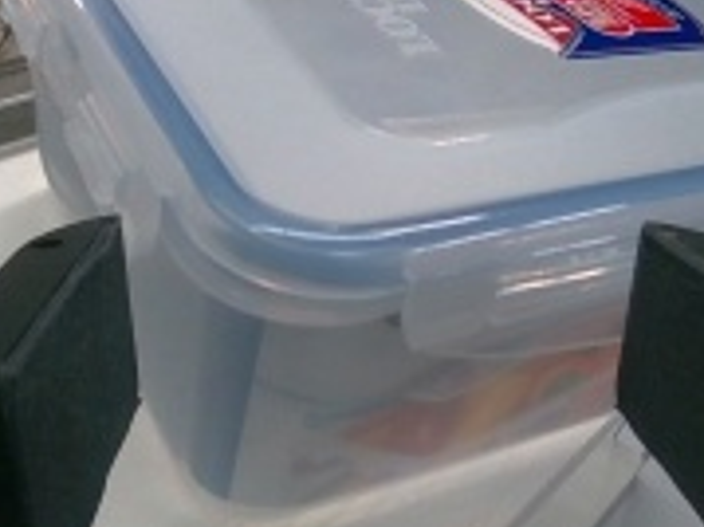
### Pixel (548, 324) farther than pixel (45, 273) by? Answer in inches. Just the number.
2.3

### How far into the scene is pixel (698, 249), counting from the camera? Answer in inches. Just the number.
4.0

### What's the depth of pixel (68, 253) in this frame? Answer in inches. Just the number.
3.8

